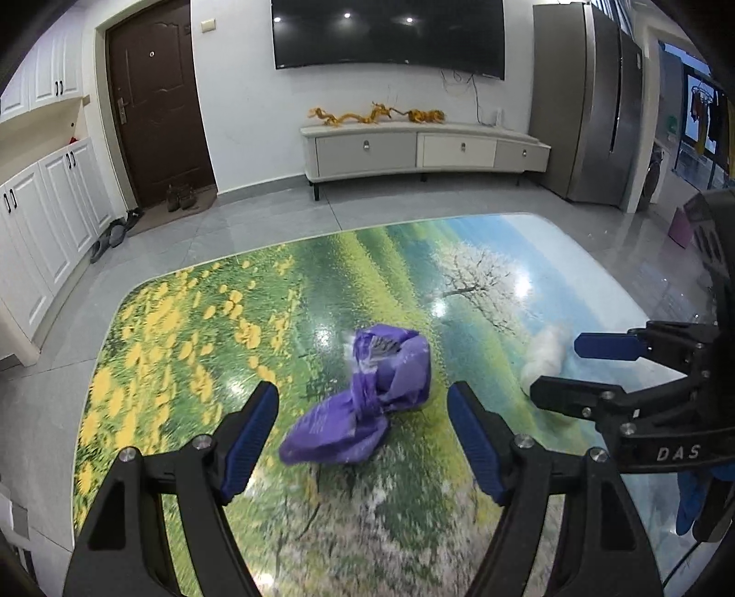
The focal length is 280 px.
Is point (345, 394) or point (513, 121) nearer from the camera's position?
point (345, 394)

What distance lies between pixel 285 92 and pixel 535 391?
1831 millimetres

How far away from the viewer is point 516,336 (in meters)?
0.198

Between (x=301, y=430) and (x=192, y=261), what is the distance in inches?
52.49

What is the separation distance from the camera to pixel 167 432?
0.485 ft

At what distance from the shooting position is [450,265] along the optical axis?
0.859ft

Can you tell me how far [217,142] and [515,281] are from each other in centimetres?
183.5

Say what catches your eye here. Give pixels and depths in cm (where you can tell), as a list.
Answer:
- fridge (592, 115)
- crumpled purple plastic bag (395, 367): 12.9 cm
- white wad (545, 356): 15.2 cm
- low TV cabinet (423, 148): 146.9 cm
- dark door (160, 105)

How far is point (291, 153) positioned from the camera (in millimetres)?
1554

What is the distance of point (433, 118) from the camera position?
1.469 metres

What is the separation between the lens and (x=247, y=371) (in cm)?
18.6

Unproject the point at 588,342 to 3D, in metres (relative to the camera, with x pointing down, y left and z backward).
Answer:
(0.024, -0.163, -0.156)

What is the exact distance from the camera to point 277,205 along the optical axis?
1.550 meters

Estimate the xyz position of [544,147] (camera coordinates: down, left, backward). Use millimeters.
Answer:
(-1259, -1401, -1585)

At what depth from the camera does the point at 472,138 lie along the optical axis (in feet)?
4.847

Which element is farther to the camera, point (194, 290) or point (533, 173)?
point (533, 173)

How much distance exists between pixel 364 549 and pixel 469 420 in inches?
3.60
